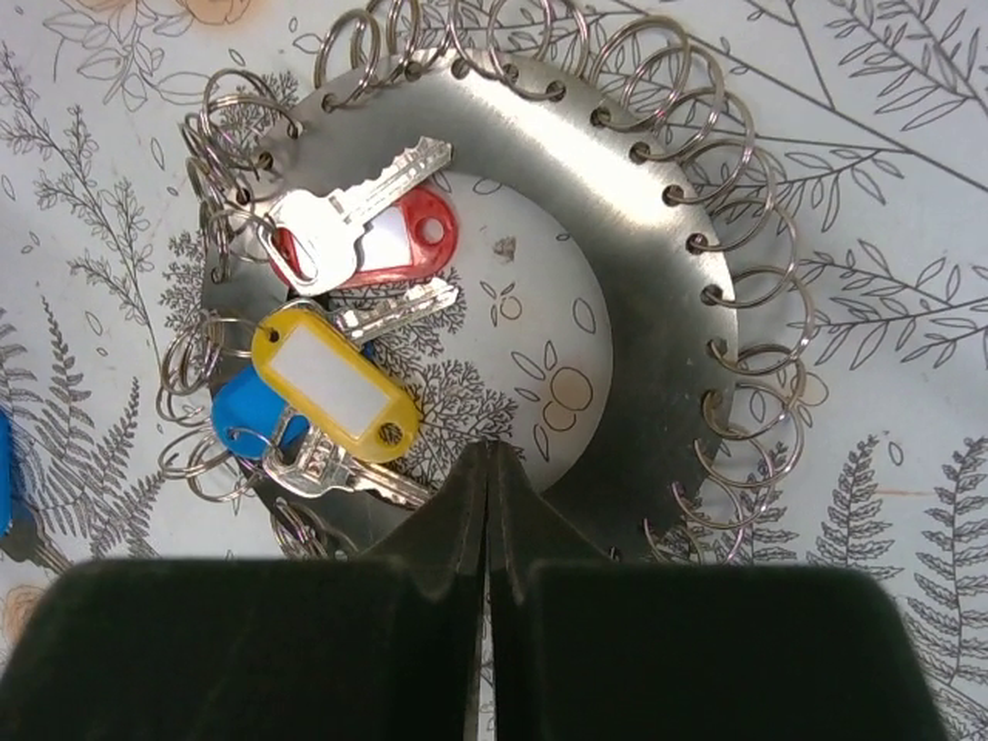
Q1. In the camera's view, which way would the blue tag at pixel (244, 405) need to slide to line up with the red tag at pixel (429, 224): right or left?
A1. right

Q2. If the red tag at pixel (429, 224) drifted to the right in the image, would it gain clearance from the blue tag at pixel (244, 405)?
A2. yes

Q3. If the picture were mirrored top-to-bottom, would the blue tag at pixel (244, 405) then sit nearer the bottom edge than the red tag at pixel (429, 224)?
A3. no

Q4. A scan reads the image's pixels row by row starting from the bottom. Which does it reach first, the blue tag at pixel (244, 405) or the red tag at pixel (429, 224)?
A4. the blue tag

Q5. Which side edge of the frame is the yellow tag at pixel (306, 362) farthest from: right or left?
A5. right

